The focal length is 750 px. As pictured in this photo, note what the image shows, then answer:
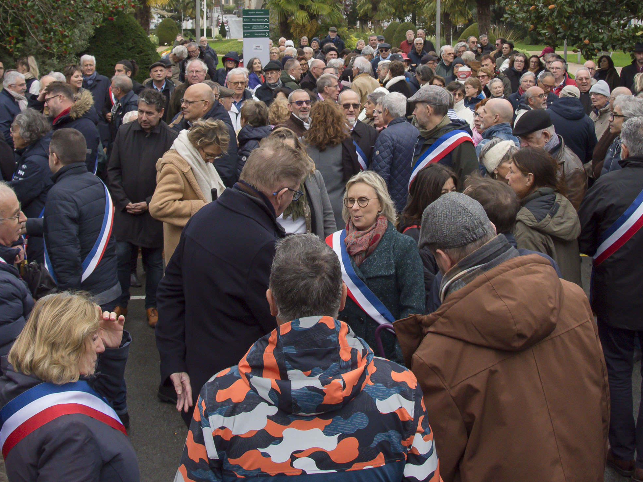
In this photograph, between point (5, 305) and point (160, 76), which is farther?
point (160, 76)

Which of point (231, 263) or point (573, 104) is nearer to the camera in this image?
point (231, 263)

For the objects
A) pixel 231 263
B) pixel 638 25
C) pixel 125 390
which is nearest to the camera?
pixel 231 263

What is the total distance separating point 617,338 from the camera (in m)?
4.01

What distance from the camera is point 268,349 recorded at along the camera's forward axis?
6.24ft

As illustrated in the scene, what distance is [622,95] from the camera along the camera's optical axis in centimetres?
660

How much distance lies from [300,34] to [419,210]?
97.3 ft

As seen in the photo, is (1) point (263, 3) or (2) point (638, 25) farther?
(1) point (263, 3)

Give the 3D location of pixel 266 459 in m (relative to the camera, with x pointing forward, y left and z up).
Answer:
(1.89, 0.14, -0.55)

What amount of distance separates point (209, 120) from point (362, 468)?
3730 millimetres

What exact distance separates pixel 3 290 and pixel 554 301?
2251 mm

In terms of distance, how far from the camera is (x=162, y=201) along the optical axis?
5.26m

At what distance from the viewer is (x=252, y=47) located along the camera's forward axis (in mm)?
14940

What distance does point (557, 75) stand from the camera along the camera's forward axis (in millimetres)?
10841

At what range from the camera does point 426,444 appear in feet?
6.54

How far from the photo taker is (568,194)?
4976 mm

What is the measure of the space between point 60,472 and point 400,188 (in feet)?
13.5

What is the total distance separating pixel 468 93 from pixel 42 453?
8042 mm

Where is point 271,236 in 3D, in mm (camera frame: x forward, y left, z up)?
(2973, 199, 19)

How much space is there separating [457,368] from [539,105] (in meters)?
6.20

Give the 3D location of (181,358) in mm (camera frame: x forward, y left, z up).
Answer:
(3213, 600, -507)

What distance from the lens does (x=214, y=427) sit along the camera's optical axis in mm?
1906

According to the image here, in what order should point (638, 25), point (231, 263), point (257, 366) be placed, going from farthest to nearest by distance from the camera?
point (638, 25) > point (231, 263) > point (257, 366)
